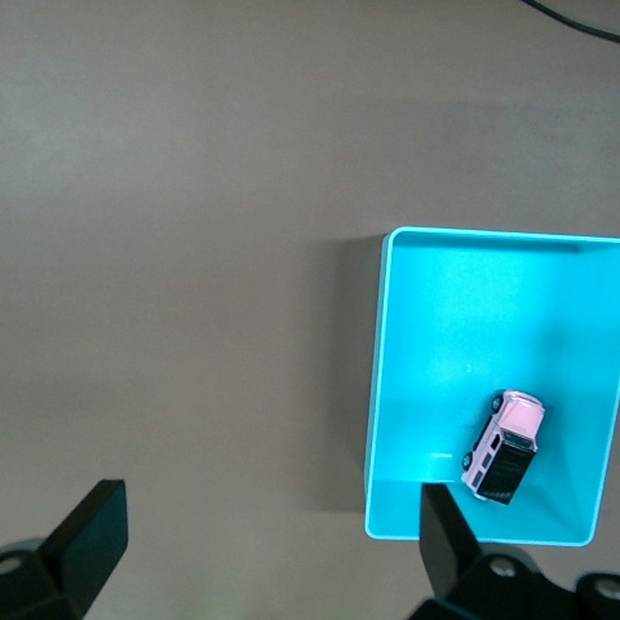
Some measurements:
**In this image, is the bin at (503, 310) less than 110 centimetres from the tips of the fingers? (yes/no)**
Yes.

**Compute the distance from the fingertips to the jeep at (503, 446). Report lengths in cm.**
Approx. 41.8 centimetres.

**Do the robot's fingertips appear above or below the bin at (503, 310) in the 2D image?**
Below.

